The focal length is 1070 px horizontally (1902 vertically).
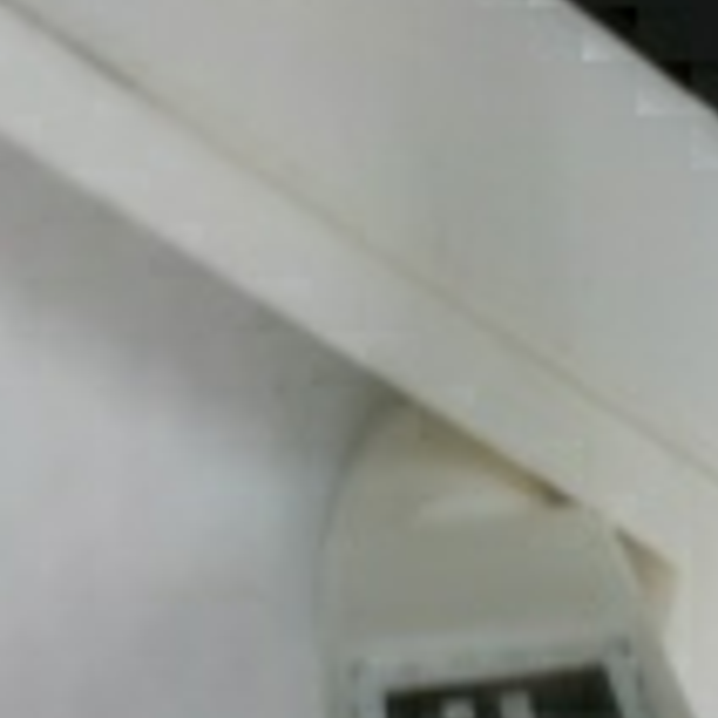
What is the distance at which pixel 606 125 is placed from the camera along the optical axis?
0.112 metres

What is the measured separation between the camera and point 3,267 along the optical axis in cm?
13.7

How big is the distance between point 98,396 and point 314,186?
0.135 feet

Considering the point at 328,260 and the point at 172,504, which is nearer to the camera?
the point at 328,260

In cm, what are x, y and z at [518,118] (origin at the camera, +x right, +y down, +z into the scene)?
(1.7, -1.4, 11.1)

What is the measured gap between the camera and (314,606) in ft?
0.473

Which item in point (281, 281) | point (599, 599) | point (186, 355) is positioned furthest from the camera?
point (186, 355)

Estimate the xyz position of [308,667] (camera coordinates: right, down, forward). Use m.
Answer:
(-0.007, 0.023, 0.145)

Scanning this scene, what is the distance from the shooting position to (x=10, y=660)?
14.3cm

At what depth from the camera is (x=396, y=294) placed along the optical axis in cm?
11.4

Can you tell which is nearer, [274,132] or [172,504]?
[274,132]

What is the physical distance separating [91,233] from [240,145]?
0.108 feet

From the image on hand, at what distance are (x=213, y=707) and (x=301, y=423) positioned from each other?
25 millimetres

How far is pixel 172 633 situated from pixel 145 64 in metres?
0.050

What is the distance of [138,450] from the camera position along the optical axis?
0.461 feet

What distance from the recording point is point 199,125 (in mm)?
111

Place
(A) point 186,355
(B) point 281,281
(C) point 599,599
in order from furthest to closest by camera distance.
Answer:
(A) point 186,355
(B) point 281,281
(C) point 599,599

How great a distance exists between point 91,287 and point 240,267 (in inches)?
1.25

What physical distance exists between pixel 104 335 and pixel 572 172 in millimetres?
61

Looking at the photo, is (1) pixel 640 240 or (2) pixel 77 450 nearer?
(1) pixel 640 240

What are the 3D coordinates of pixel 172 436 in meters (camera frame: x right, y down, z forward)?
(-0.024, 0.006, 0.140)

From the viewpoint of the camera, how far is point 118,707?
145 millimetres

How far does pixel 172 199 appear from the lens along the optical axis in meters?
0.112
